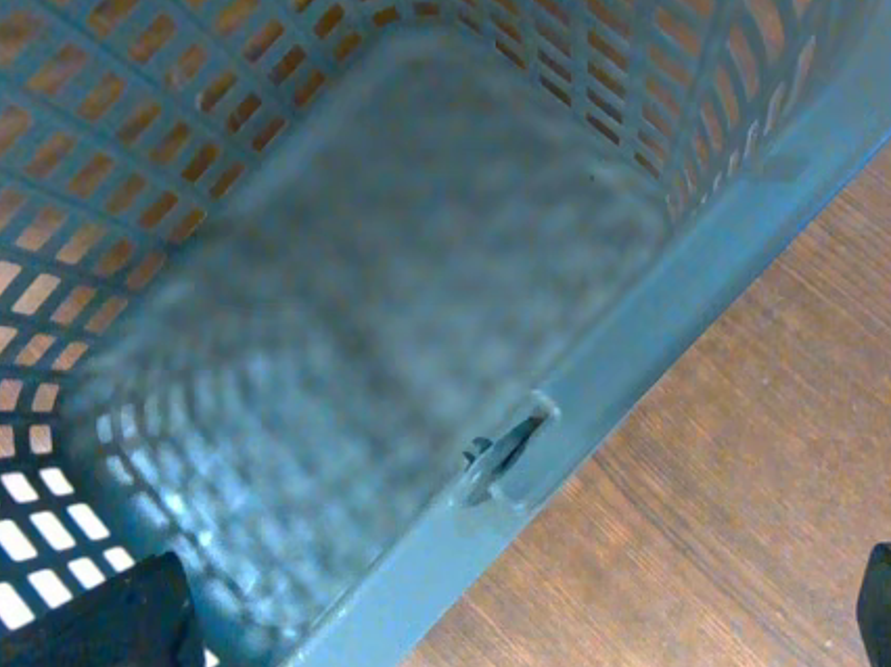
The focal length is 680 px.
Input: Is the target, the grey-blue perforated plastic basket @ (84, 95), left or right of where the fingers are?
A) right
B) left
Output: B)
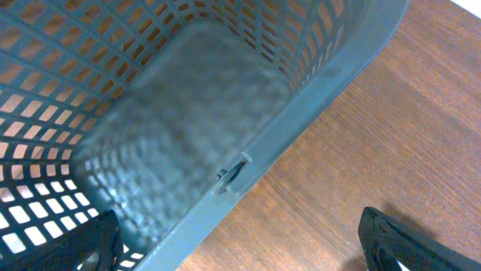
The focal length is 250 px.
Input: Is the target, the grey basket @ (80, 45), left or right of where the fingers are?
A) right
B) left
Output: B)
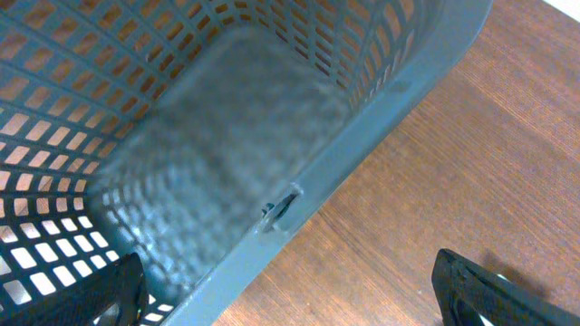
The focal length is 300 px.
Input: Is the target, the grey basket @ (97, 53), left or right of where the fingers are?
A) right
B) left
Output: B)
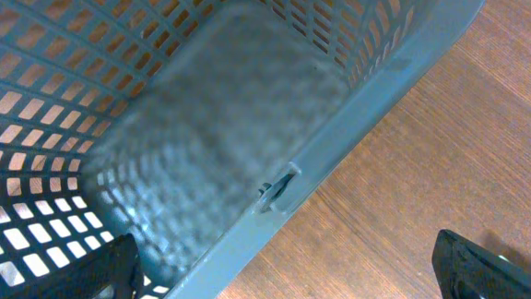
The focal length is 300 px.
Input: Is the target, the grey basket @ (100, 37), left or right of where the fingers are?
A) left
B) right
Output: A)
